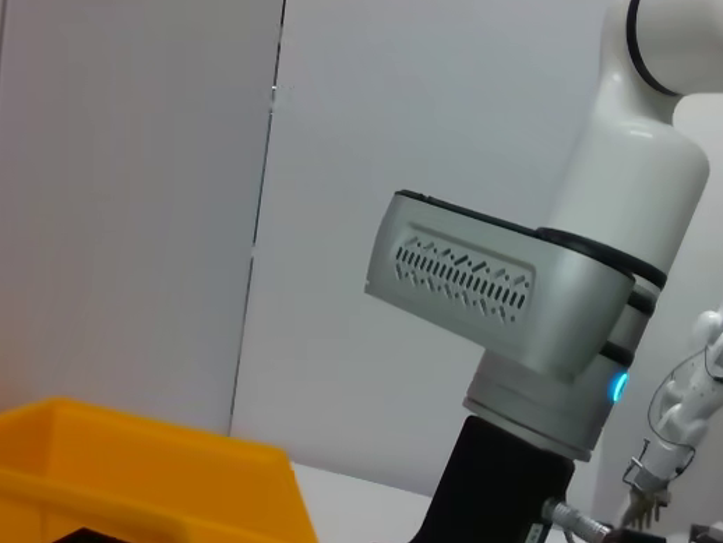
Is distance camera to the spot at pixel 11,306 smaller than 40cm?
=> No
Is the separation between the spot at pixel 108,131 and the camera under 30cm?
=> No
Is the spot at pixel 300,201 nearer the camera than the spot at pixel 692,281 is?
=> Yes
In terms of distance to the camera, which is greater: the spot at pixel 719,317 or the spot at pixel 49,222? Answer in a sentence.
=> The spot at pixel 719,317 is the farther one.
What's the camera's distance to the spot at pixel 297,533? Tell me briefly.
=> 58.0cm or so.
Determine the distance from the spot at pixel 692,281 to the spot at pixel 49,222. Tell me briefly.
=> Straight line: 214.2cm.
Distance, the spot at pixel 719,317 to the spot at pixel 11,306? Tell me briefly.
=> About 196.7cm.
